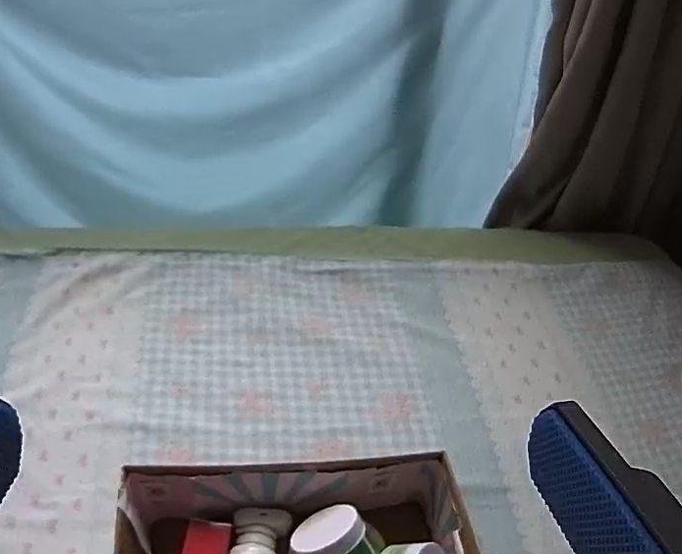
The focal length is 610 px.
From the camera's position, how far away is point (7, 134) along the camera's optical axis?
1.006m

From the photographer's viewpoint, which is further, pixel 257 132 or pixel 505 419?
pixel 257 132

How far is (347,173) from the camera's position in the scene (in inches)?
46.11

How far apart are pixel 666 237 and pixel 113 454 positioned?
1.084m

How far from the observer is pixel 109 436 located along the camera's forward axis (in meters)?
0.642

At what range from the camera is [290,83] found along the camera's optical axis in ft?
3.401

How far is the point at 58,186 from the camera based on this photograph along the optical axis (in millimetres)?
1092

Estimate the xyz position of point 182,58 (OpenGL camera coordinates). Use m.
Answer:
(-0.271, 0.378, -0.976)

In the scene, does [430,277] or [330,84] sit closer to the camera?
[430,277]

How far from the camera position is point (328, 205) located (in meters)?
1.210

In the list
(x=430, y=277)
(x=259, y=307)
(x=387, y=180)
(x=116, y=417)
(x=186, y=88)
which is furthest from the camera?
(x=387, y=180)

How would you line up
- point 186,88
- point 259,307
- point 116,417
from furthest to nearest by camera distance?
point 186,88 > point 259,307 > point 116,417

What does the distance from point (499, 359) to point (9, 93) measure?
0.949 metres

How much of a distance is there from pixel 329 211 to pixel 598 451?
1.135 meters

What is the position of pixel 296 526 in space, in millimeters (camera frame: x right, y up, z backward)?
(-42, -261, -594)

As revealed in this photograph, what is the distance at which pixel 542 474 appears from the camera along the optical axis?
116mm

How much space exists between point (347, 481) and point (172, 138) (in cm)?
74.7

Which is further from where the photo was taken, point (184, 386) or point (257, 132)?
point (257, 132)

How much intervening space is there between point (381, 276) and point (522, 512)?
40.9cm

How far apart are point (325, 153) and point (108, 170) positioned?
42.0 cm

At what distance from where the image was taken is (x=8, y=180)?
1.068 meters

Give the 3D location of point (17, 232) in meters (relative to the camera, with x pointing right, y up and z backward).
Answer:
(-0.524, 0.067, -0.885)

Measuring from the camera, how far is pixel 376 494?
0.597 m
